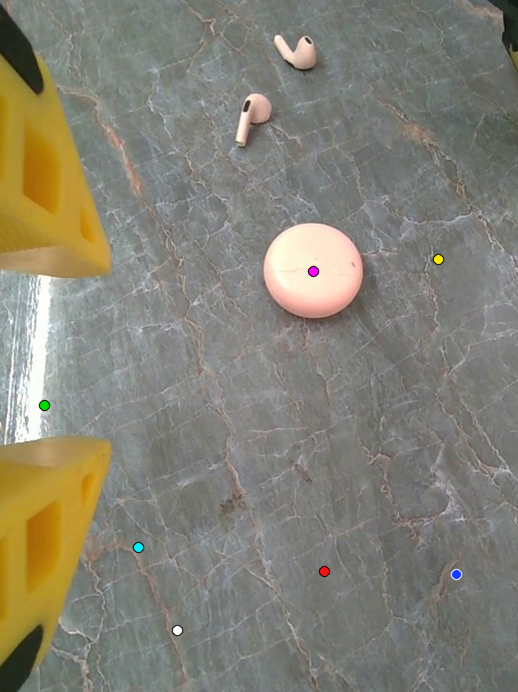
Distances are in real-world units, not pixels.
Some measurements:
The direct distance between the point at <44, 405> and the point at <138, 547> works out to 3 inches.
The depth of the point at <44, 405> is 8 inches.
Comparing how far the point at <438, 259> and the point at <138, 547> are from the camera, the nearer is the point at <138, 547>.
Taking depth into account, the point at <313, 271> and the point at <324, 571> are 5 inches apart.
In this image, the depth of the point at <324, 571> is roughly 8 inches.
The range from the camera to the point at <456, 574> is 8 inches.
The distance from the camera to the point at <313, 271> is 8 inches.
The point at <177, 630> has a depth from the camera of 7 inches.
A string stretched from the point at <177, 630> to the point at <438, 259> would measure 9 inches.
